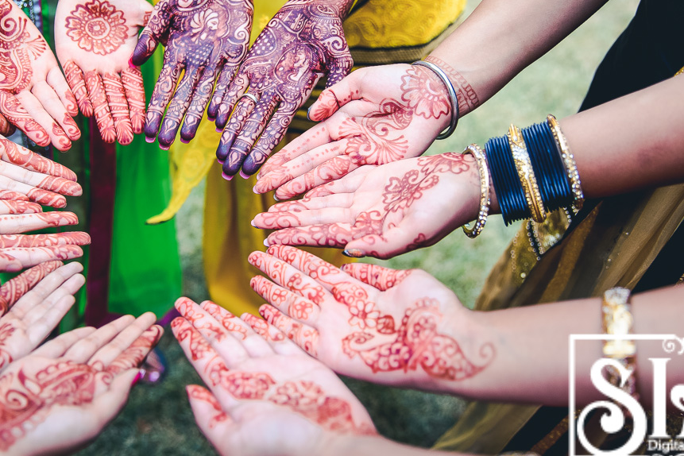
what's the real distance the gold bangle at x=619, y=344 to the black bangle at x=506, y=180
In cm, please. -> The segment joining the gold bangle at x=619, y=344 and the black bangle at x=506, y=180 has a length of 13.9 cm.
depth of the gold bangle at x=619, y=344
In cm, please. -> The gold bangle at x=619, y=344 appears at a camera distance of 38.9 cm.
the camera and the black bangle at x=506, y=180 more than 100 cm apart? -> No.
